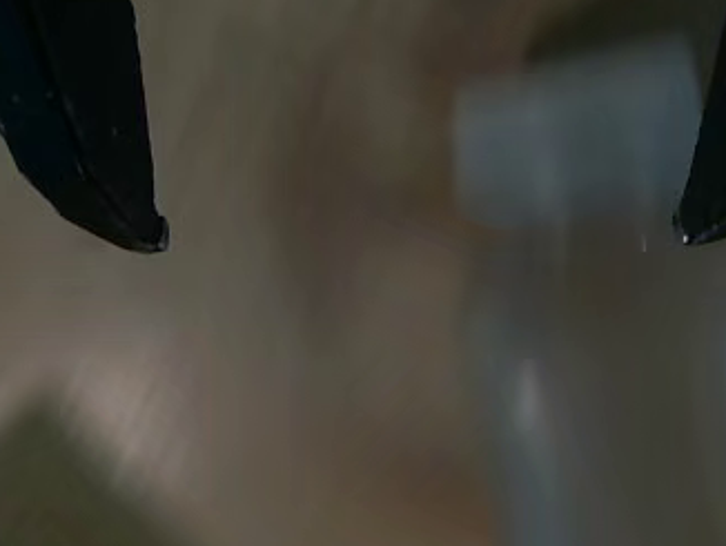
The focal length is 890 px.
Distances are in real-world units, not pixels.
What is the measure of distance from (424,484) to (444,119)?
76 millimetres

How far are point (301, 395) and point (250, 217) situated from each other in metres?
0.039

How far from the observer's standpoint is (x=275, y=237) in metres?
0.182

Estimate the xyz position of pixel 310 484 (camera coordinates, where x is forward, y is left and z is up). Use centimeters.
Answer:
(19.5, 1.1, -4.7)

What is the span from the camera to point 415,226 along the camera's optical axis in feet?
0.577

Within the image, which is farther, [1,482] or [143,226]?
[1,482]

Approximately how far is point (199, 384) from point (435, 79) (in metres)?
0.081

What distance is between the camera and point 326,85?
17.2 cm

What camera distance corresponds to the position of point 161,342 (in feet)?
0.632

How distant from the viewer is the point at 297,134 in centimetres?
17.6

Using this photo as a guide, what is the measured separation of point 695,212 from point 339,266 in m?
0.083

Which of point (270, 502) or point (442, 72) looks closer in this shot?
point (442, 72)

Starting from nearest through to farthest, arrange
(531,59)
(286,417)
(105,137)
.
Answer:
(105,137) → (531,59) → (286,417)

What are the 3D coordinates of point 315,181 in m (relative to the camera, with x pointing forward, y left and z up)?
(0.177, 0.009, 0.018)

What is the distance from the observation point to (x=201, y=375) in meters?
0.193

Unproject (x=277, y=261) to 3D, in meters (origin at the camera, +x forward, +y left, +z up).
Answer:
(0.183, 0.017, 0.002)

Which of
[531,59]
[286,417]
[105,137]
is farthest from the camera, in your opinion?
[286,417]

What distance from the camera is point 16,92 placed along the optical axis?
0.260ft

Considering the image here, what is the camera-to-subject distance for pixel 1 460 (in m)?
0.209

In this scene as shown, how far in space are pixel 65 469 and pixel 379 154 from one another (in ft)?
0.344

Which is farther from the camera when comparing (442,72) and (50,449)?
(50,449)

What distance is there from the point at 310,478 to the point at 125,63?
11.8cm

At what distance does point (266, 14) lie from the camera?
0.171m
